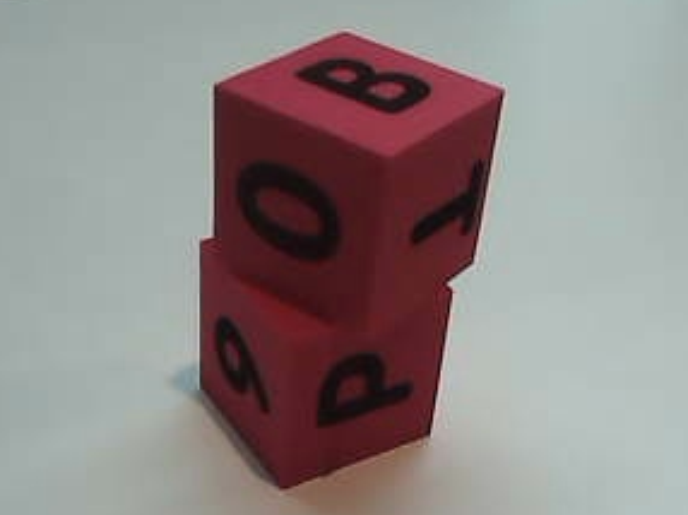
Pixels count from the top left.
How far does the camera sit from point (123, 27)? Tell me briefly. Estimated at 55.4 cm.
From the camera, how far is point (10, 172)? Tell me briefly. Roughly 42.5 cm from the viewpoint.
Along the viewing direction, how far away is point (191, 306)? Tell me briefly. About 36.0 cm.
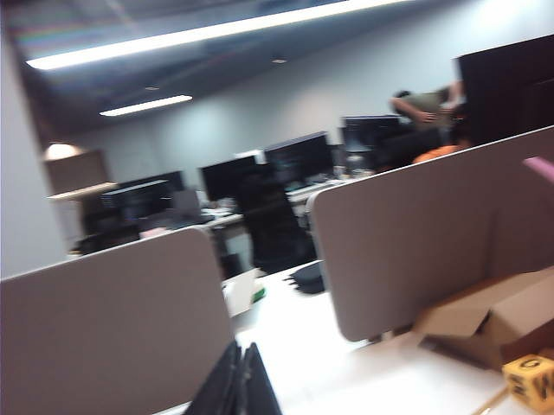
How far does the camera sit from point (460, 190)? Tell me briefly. Estimated at 81.1 cm.
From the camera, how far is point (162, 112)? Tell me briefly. Roughly 556.4 cm from the viewpoint.
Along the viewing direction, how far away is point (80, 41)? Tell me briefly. About 443.1 cm.
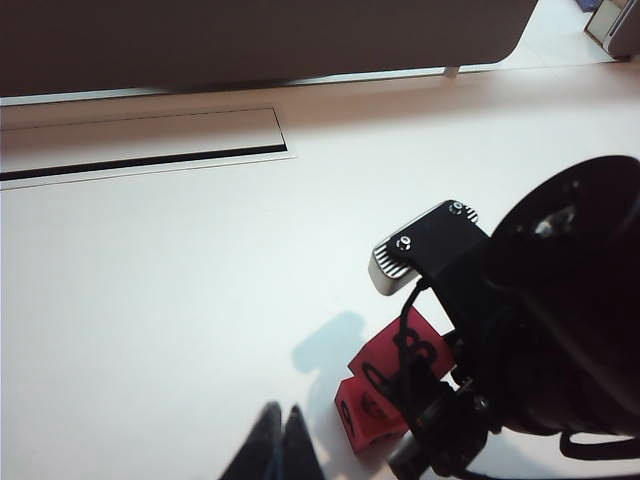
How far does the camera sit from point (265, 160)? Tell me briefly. Estimated at 61.3 cm.
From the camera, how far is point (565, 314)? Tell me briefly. Roughly 15.5 cm from the viewpoint.
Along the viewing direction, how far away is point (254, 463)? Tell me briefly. About 7.9 cm.
